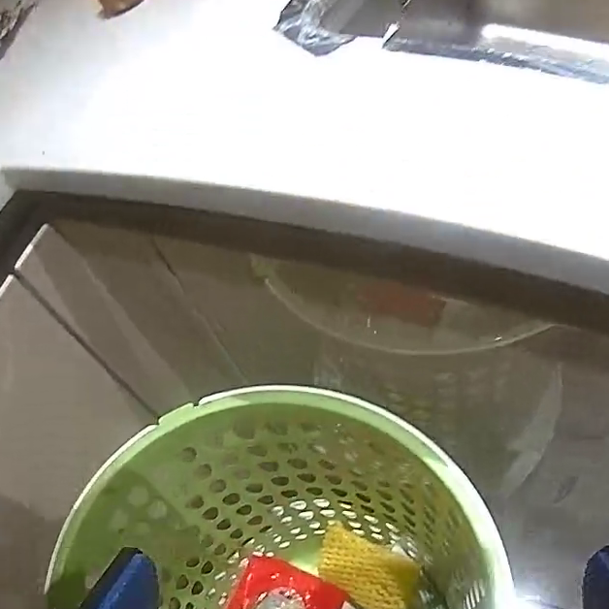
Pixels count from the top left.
<question>If a detector's box for the red packet at x=281, y=607 landed squarely on the sponge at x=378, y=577, is the box displaced to the right or left of where it belongs?</question>
<answer>right</answer>
<question>If someone said the sponge is to the right of the red packet at x=281, y=607 in this photo, would they be wrong?</question>
<answer>no</answer>
